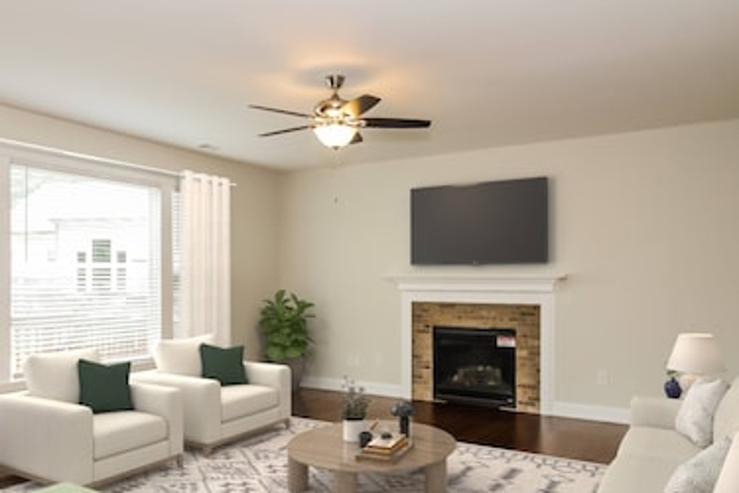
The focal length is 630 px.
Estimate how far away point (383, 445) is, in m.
3.838
